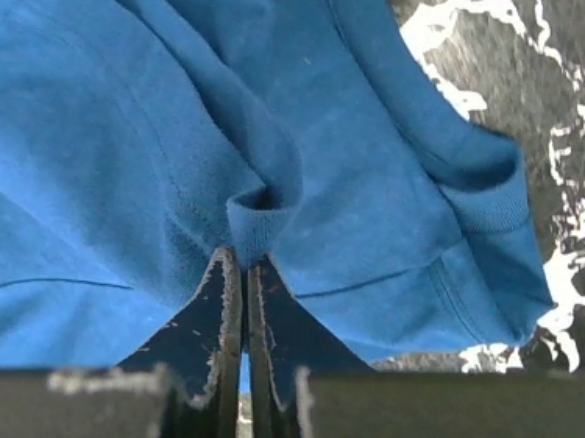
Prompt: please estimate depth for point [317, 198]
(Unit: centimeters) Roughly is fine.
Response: 23

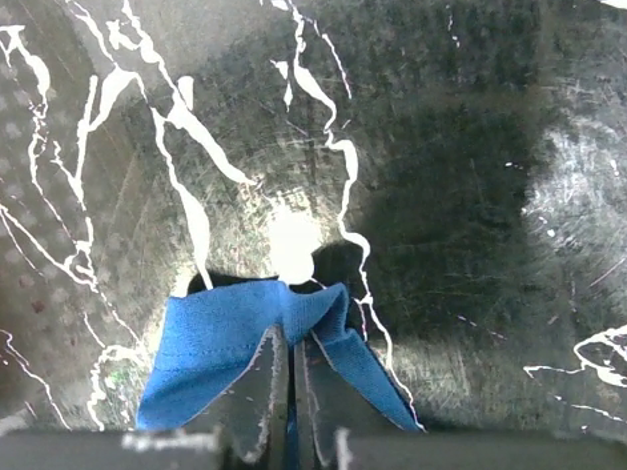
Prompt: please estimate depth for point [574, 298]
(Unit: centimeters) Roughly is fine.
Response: 13

